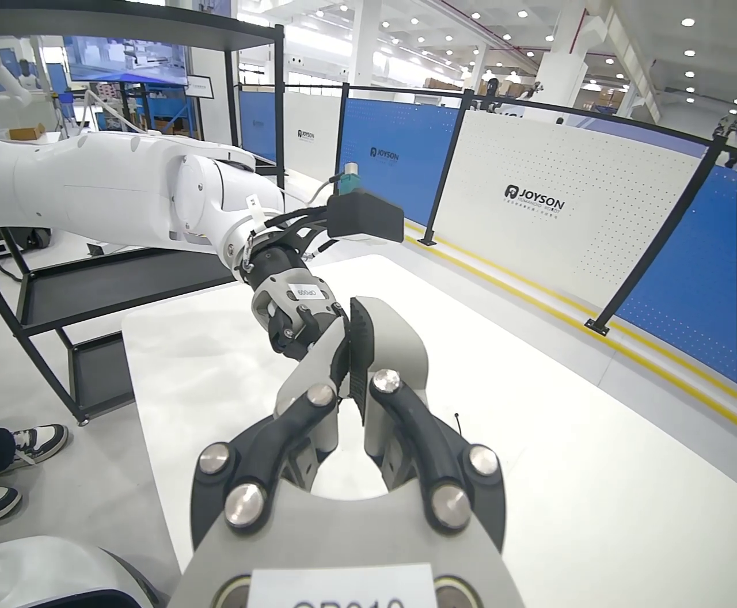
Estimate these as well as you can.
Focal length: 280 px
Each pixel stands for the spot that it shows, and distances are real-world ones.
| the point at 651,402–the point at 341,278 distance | 1645mm |
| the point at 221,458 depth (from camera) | 65mm |
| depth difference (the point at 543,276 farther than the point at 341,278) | 1075mm |
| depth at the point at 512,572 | 245mm |
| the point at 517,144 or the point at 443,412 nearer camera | the point at 443,412 |
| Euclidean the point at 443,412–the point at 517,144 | 1767mm |
